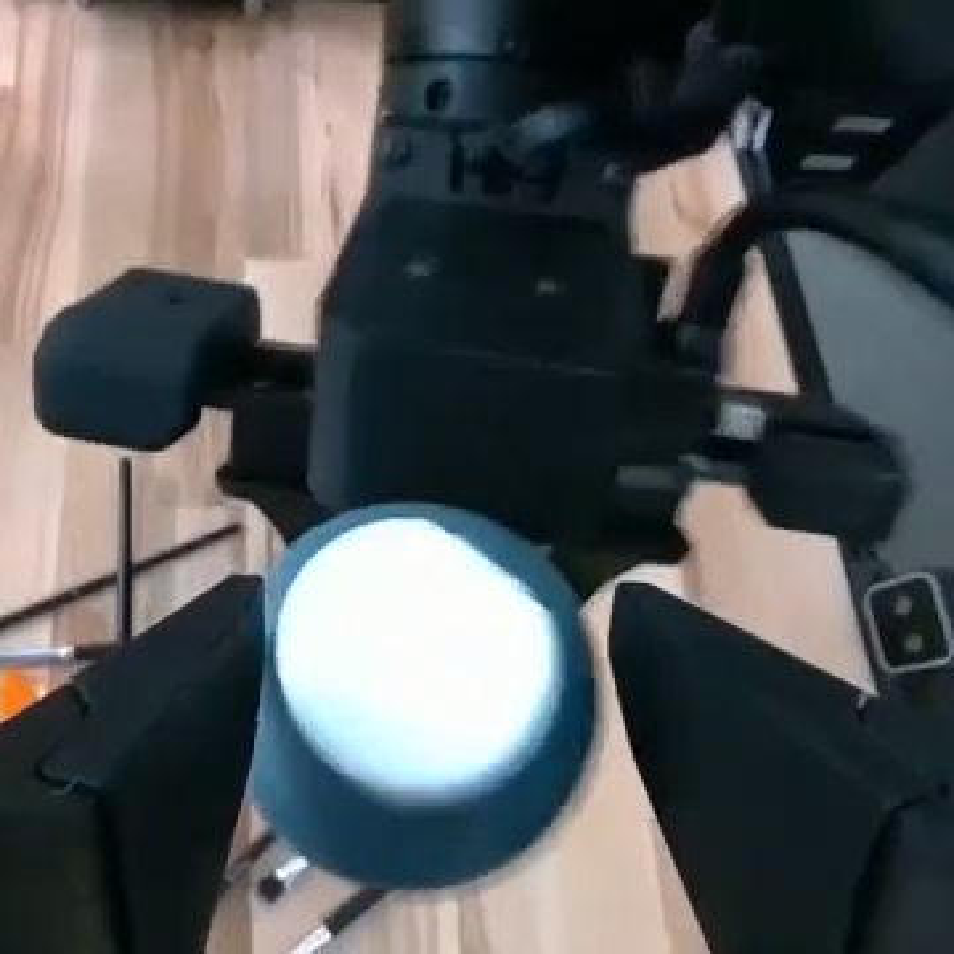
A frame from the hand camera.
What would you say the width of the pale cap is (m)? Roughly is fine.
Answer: 0.03 metres
